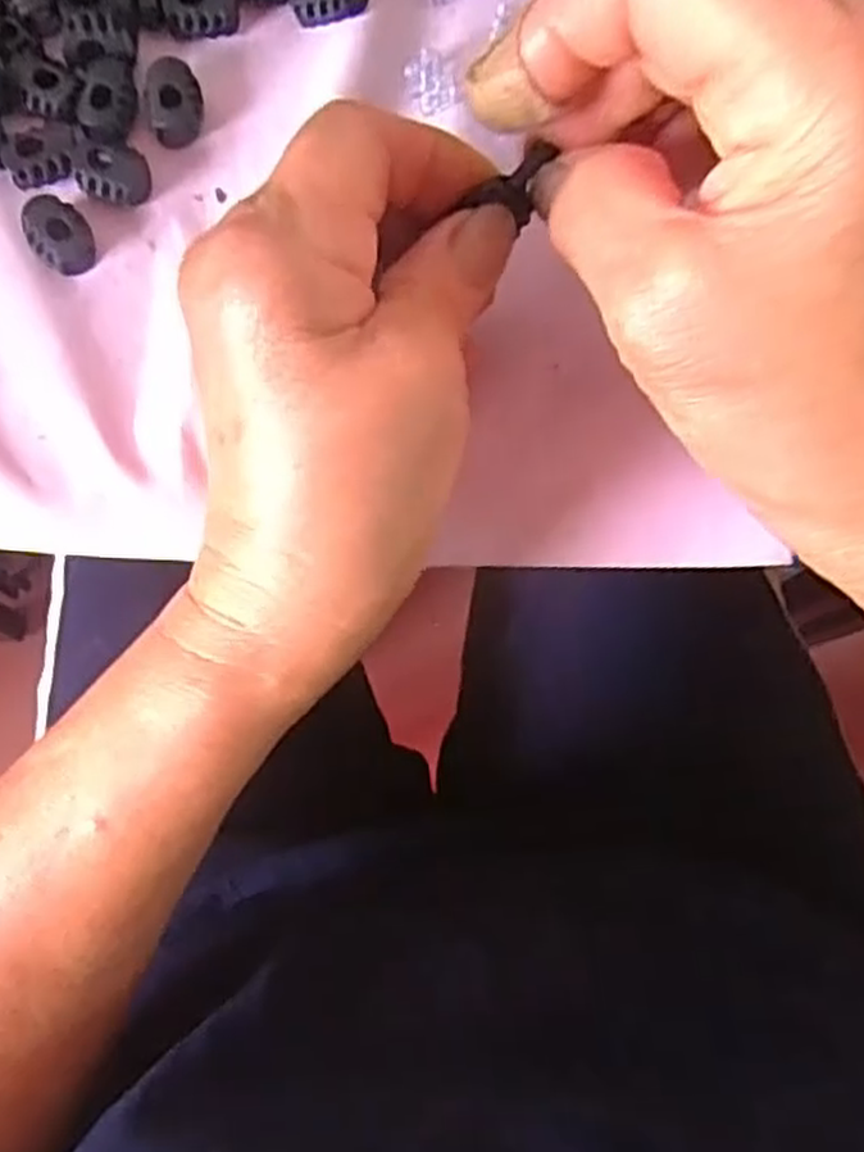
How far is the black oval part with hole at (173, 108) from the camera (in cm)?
26.2
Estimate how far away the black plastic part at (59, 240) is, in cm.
25.9
